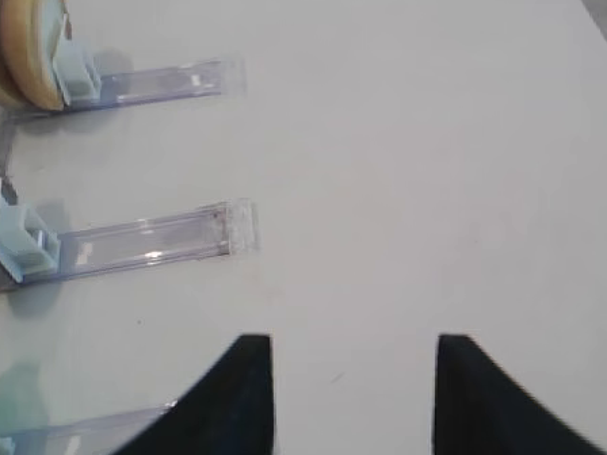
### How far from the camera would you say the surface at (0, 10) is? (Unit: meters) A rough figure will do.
0.41 m

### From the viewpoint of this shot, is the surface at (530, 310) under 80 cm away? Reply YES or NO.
YES

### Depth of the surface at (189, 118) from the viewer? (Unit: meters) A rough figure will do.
0.46 m

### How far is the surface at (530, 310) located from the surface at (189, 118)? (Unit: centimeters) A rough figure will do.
26 cm

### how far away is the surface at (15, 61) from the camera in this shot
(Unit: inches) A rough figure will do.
16 in

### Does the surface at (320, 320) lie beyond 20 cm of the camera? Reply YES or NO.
YES

